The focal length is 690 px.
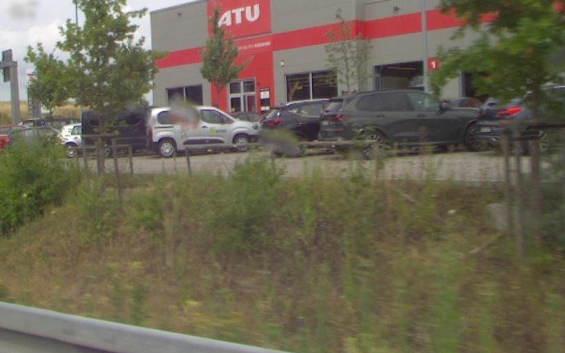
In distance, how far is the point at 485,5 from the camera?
9.24 m

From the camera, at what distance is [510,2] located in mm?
9592

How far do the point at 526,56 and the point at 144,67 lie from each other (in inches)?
370

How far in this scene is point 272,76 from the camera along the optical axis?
42.6 meters

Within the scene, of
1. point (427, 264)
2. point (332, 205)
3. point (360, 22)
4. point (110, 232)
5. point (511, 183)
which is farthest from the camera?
point (360, 22)

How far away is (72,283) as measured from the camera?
1298 cm

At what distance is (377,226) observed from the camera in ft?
37.1

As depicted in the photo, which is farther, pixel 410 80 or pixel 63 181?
pixel 410 80

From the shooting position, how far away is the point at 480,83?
937 cm

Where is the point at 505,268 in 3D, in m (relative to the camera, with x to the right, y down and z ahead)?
(2.79, 1.11, 9.22)

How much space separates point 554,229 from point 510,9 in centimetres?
279

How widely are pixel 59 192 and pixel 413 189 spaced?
29.6 ft

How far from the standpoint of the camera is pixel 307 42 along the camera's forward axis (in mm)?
40763

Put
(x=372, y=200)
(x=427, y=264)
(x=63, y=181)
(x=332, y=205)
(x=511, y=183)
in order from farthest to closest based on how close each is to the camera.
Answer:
1. (x=63, y=181)
2. (x=332, y=205)
3. (x=372, y=200)
4. (x=511, y=183)
5. (x=427, y=264)

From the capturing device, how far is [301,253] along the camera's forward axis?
31.1 ft

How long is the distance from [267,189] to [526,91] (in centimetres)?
433

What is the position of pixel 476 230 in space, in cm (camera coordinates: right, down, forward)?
(280, 75, 1062)

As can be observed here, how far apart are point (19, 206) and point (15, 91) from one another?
170ft

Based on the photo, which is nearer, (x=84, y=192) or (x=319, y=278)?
(x=319, y=278)

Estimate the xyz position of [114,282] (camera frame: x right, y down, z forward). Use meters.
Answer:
(-3.18, 1.93, 12.76)

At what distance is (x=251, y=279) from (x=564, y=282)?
4.60 metres

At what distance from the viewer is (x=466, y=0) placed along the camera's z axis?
9.31 m

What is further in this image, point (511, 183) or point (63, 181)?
point (63, 181)
